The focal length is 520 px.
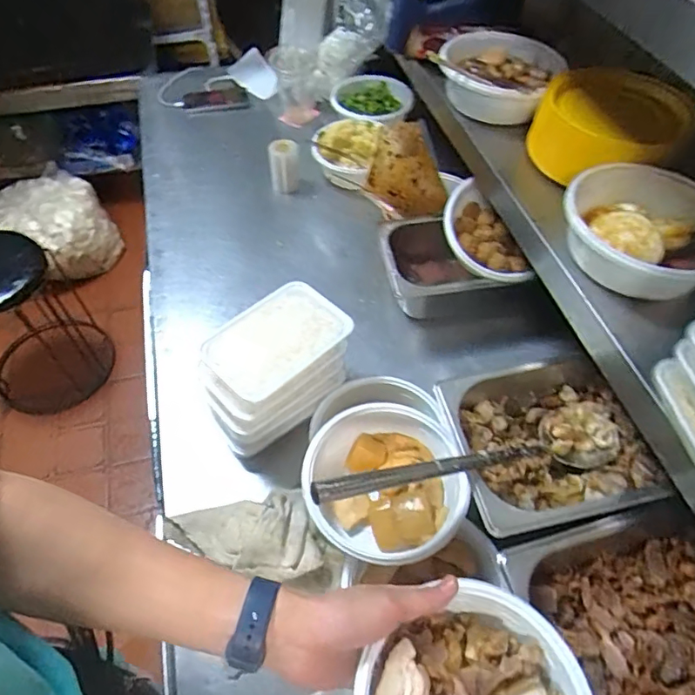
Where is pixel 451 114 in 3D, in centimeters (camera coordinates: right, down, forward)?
(15.0, -33.5, 74.9)

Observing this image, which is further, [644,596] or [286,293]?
[286,293]

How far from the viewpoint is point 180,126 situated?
1.185m

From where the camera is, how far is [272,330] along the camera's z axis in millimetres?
630

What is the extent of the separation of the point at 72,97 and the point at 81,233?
43.8 centimetres

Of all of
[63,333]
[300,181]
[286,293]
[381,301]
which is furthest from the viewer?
[63,333]

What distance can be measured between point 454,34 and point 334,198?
1.126 ft

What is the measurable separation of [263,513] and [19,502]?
0.286 metres

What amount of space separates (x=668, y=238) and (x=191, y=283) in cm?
67.2

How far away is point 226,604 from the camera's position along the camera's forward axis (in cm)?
36.9

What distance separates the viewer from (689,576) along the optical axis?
523mm

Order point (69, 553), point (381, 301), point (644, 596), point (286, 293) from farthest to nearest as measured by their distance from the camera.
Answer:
point (381, 301) > point (286, 293) > point (644, 596) > point (69, 553)

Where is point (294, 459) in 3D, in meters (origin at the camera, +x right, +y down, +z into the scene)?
(-0.068, 0.145, 0.675)

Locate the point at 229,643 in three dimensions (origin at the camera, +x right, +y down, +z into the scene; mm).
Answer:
(-82, 204, 360)

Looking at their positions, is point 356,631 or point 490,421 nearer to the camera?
point 356,631

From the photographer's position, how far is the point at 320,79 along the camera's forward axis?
116.6 centimetres

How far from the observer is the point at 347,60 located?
1.094 meters

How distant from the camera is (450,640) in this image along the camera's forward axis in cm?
40.9

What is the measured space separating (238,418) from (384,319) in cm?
32.1

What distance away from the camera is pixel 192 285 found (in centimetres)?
85.9

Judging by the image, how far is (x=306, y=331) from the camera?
0.634 meters

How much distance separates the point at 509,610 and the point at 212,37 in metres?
2.600
